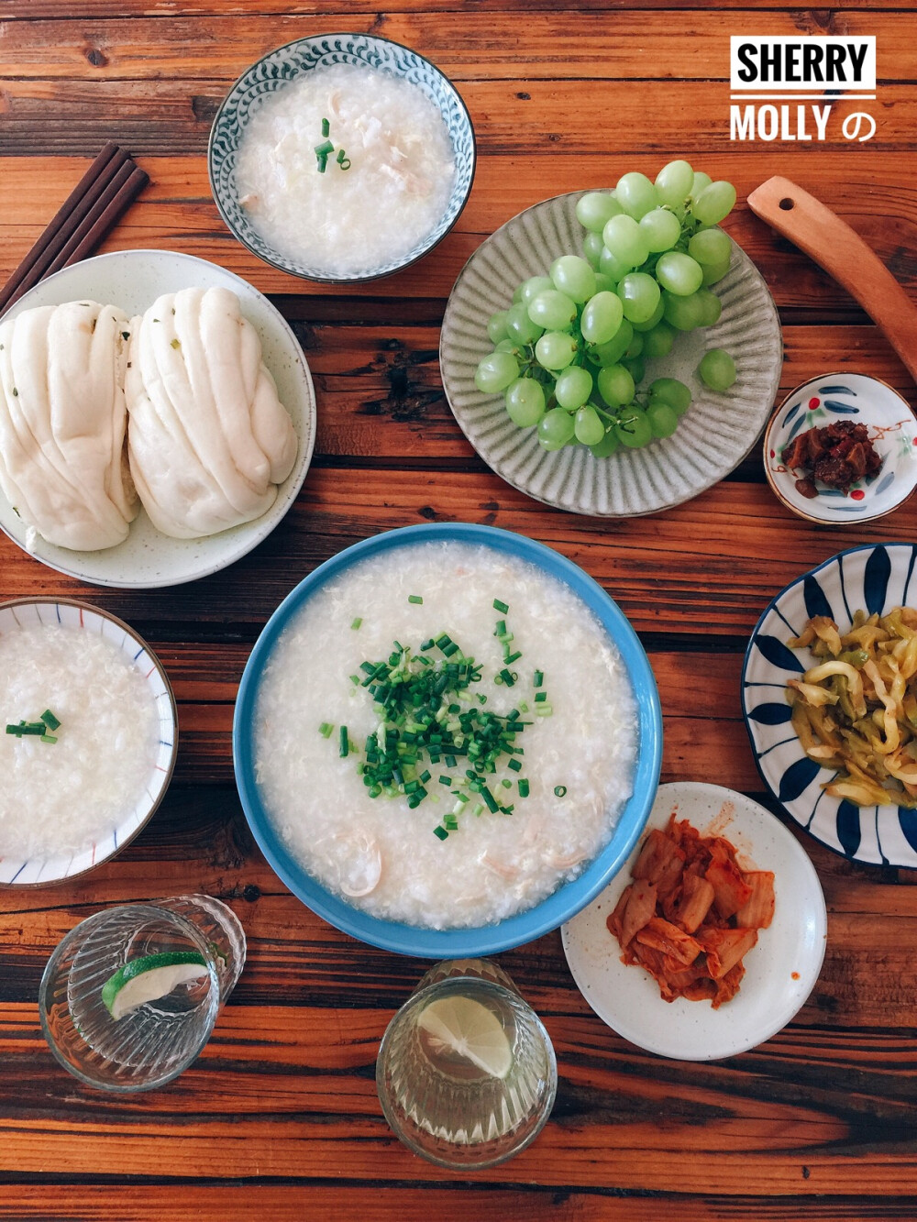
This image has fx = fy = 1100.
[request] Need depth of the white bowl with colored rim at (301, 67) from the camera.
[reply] ~575 millimetres
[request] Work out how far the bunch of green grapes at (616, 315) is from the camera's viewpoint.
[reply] ~528 millimetres
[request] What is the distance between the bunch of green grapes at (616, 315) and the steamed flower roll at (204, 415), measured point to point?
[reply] ~203 millimetres
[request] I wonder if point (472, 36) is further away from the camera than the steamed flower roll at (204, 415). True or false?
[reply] true
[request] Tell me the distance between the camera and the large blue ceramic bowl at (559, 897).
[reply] ~508 millimetres
